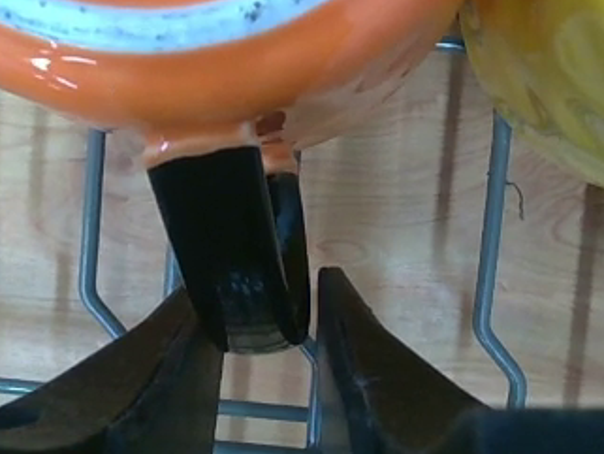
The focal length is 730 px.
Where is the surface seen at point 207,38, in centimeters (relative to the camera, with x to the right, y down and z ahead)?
(-0.9, -1.8, 6.9)

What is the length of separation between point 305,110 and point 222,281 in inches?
1.11

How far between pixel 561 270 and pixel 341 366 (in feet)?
0.404

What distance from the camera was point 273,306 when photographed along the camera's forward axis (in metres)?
0.101

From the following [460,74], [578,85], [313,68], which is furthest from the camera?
[460,74]

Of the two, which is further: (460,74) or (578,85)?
(460,74)

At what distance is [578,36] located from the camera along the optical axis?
3.40 inches

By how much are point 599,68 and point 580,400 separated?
139mm

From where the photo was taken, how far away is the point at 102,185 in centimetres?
20.1

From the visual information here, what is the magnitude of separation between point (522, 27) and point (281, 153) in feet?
0.152

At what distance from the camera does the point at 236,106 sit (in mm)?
74

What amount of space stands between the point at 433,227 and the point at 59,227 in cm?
10.3

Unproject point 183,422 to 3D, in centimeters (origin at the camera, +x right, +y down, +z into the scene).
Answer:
(-1.7, 2.7, 10.4)

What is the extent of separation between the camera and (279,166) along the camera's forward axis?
86mm

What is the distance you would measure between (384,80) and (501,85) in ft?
0.173

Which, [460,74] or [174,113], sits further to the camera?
[460,74]

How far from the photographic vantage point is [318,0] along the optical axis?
6.9cm

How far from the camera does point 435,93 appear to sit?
196 millimetres

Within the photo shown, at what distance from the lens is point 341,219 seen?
0.656ft

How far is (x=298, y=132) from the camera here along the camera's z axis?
3.33 inches

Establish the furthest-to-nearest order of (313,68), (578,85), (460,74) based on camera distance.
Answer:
(460,74) > (578,85) > (313,68)

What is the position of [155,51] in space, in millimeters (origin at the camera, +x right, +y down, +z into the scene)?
(-14, -17, 69)

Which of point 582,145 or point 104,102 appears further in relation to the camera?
point 582,145
